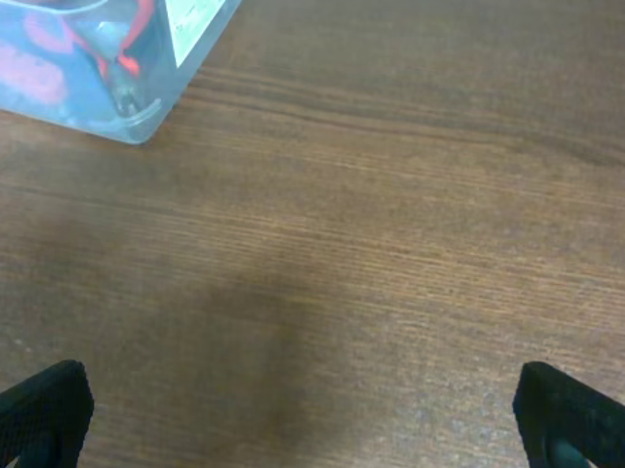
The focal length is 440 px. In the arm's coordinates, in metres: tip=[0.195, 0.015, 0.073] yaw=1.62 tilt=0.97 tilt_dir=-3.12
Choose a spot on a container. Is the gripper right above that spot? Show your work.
Container: pixel (75, 52)
Spot straight below the gripper: (290, 429)
Error right in the image ≈ -0.098 m
Error up in the image ≈ 0.143 m
Image right, in the arm's axes = (cos(yaw), sin(yaw)) = (cos(1.62), sin(1.62)) = (-0.049, 0.999)
Image up, in the arm's axes = (-sin(yaw), cos(yaw)) = (-0.999, -0.049)
Move = error right · image right + error up · image up = -0.098 · (-0.049, 0.999) + 0.143 · (-0.999, -0.049) = (-0.138, -0.105) m
Target = tip + move = (0.195, 0.015) + (-0.138, -0.105) = (0.057, -0.090) m
Length of the move = √((-0.138)² + (-0.105)²) = 0.173 m
Lined up (within 0.02 m)? 0.173 ≥ 0.02, so no
